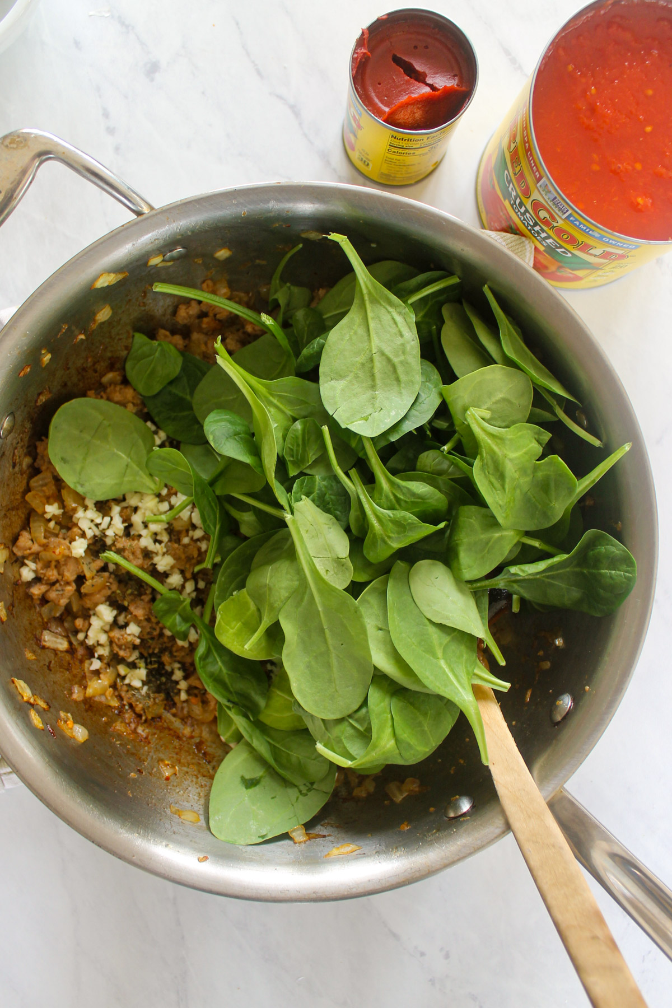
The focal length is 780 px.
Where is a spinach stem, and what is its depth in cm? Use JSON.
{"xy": [133, 569], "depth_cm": 34.8}
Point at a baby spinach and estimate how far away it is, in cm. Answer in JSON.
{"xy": [370, 358], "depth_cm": 31.0}
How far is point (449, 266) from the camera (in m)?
0.32
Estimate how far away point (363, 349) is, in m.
0.31
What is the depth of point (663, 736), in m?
0.40
